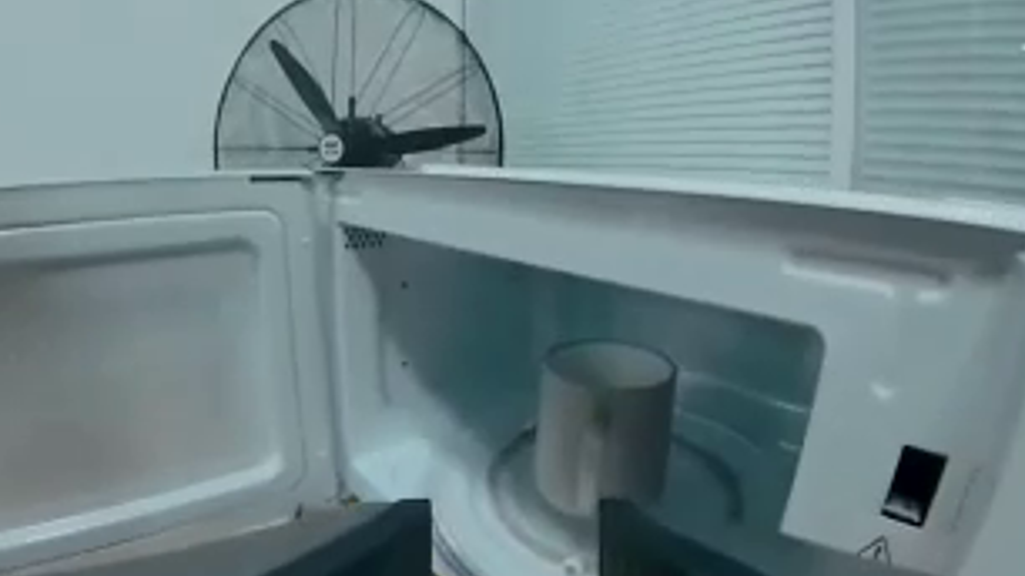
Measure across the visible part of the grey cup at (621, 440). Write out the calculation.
Actual size ≈ 7.5 cm
Edge pixels: (538, 431), (668, 446)
Size in pixels = √((668 − 538)² + (446 − 431)²) = 131 px
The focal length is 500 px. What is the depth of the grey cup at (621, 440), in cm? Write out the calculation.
Distance from the camera = focal length × actual size ÷ size in pixels = 500 × 7.5 ÷ 131 = 28.6 cm
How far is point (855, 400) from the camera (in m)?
0.115
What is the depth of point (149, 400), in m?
0.260
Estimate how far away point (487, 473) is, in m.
0.347
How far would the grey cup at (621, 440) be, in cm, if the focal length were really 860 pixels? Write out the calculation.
Distance from the camera = focal length × actual size ÷ size in pixels = 860 × 7.5 ÷ 131 = 49.2 cm
